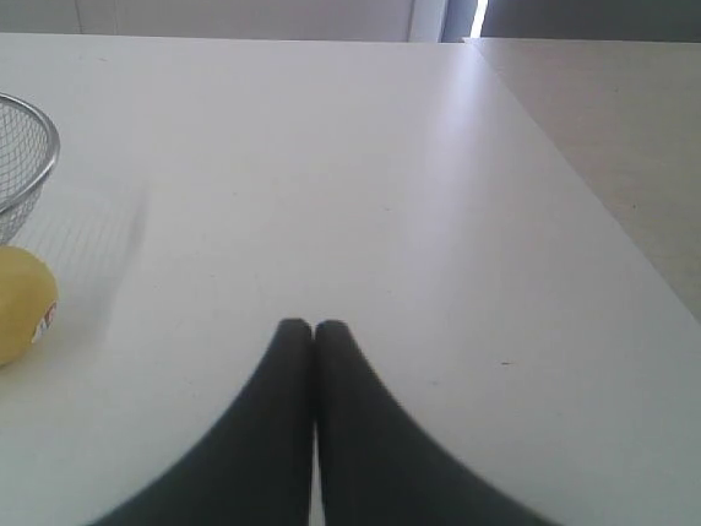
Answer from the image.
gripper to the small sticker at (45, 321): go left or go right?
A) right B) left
B
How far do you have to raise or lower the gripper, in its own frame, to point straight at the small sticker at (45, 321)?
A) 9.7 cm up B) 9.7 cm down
B
